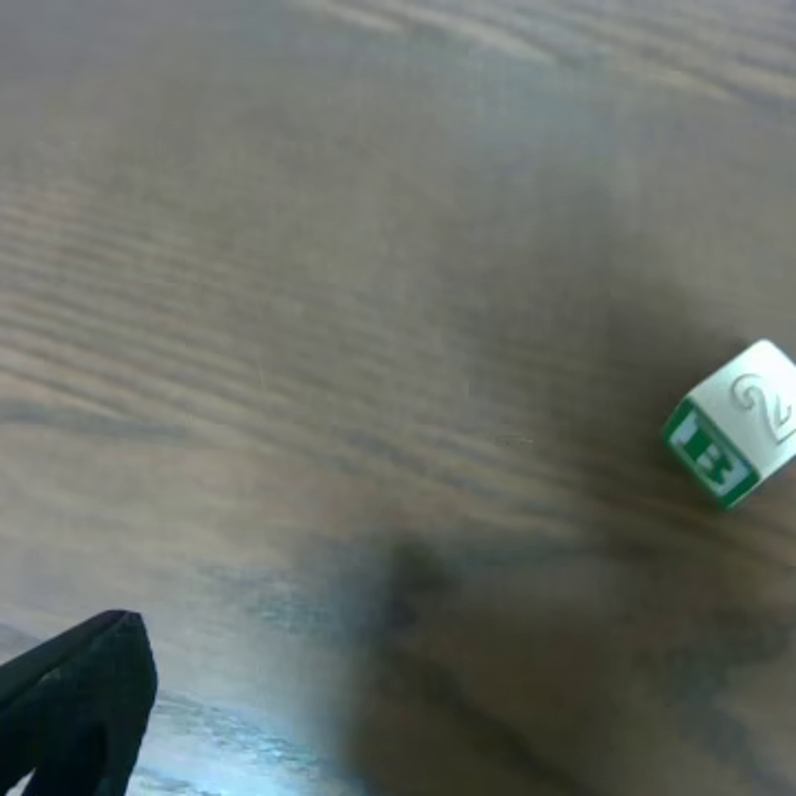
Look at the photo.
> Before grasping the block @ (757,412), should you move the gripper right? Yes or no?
yes
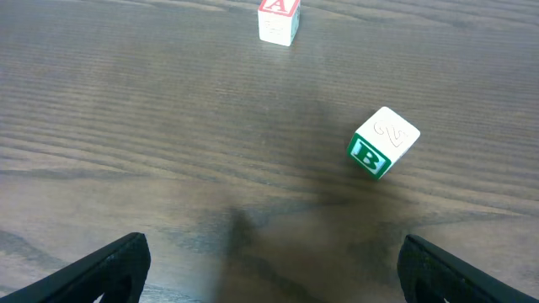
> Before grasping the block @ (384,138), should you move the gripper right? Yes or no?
yes
